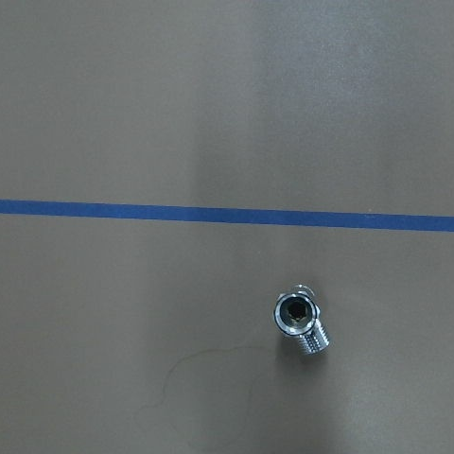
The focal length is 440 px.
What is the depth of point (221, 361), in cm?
30.3
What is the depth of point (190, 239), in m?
0.307
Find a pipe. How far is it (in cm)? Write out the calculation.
Position in the image: (303, 324)
Edges: (280, 330), (319, 313)
Size in pixels = sqrt((319 - 280)**2 + (330 - 313)**2) = 43 px
Real size ~ 2.4 cm
Depth = focal length * real size / size in pixels = 440 * 2.4 / 43 = 24.6 cm
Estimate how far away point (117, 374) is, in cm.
30.9
